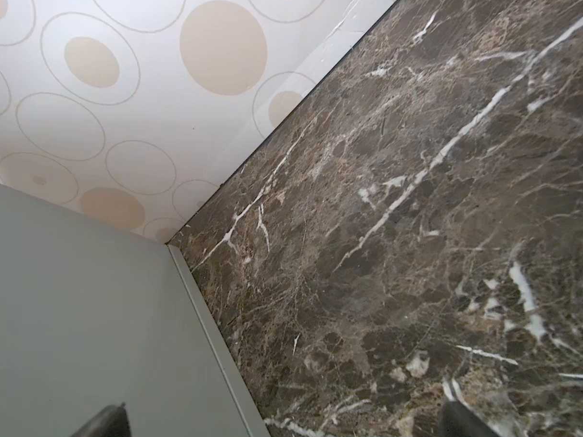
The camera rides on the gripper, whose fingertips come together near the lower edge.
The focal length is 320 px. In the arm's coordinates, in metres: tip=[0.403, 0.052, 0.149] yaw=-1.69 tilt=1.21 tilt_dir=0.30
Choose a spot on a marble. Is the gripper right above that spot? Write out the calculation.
Marble: pixel (484, 218)
Spot straight below the gripper: (465, 433)
Gap right in the image ≈ 0.044 m
Gap up in the image ≈ 0.109 m
Image right, in the arm's axes = (cos(yaw), sin(yaw)) = (cos(-1.69), sin(-1.69)) = (-0.119, -0.993)
Image up, in the arm's axes = (-sin(yaw), cos(yaw)) = (0.993, -0.119)
Move = gap right × image right + gap up × image up = 0.044 × (-0.119, -0.993) + 0.109 × (0.993, -0.119) = (0.103, -0.057) m
New position = tip + move = (0.403, 0.052) + (0.103, -0.057) = (0.506, -0.005) m
Distance to move = √(0.103² + (-0.057)²) = 0.118 m
Lined up (within 0.02 m)? 0.118 ≥ 0.02, so no
